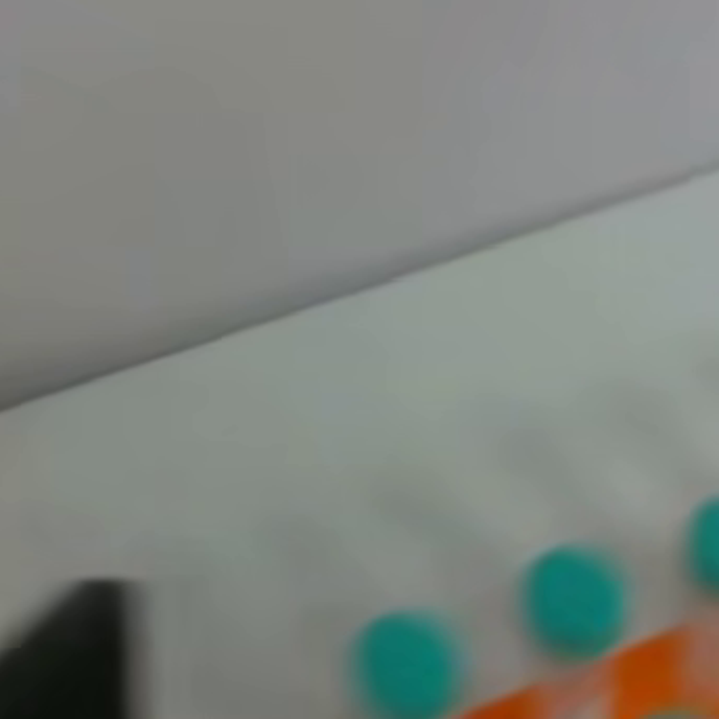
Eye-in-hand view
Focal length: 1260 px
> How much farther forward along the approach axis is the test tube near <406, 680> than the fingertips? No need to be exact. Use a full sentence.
To be level with the test tube near <406, 680>, the gripper must still advance 3 inches.
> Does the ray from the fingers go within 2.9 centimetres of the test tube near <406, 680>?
no
